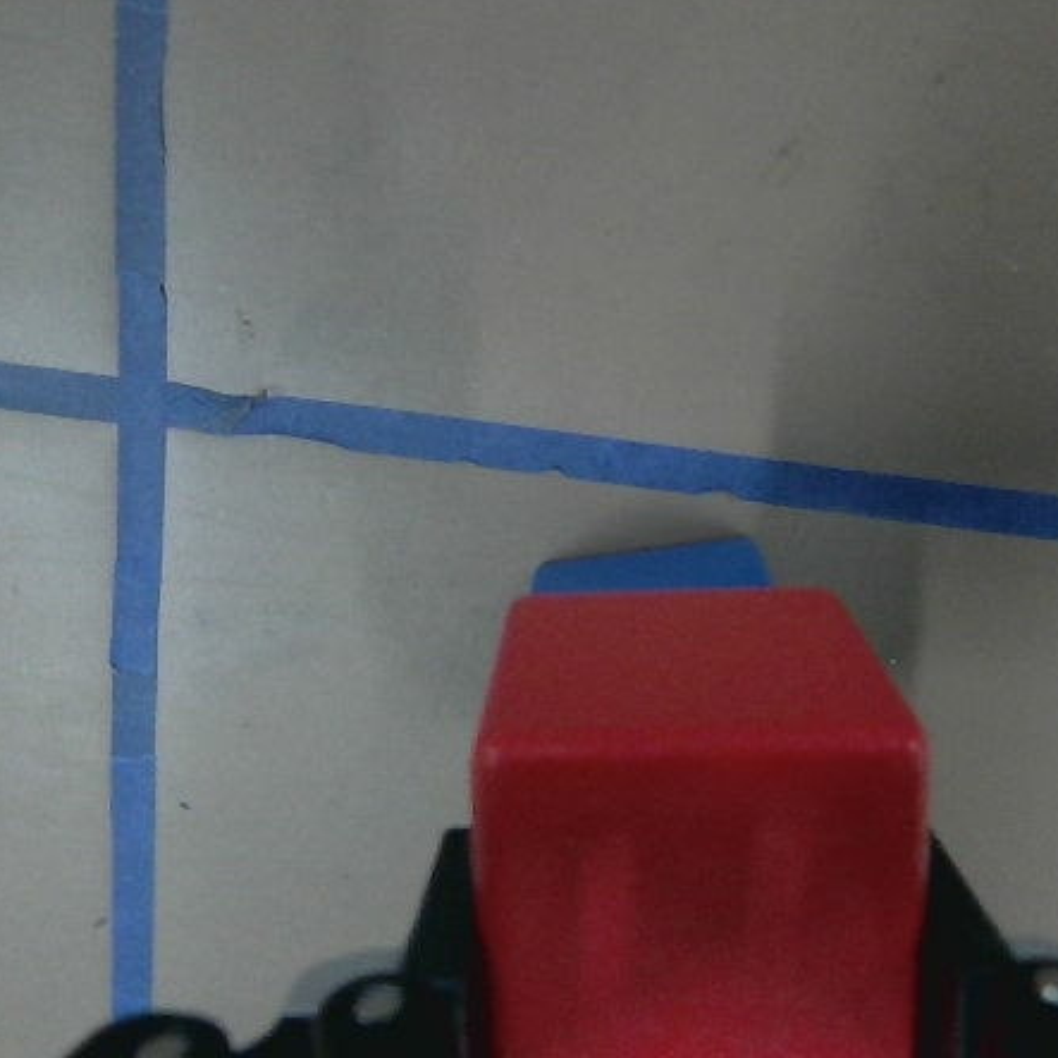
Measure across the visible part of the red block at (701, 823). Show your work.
Actual size ≈ 5.0 cm
Opposite edges: (474, 823), (925, 823)
Size in the image = 925 - 474 = 451 px
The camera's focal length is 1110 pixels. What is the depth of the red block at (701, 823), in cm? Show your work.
Depth = focal length * actual size / size in the image = 1110 * 5.0 / 451 = 12.3 cm
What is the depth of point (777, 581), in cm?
24.1
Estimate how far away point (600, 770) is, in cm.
12.1
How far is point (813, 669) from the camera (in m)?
0.14
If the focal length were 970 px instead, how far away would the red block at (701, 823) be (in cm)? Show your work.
Depth = focal length * actual size / size in the image = 970 * 5.0 / 451 = 10.8 cm
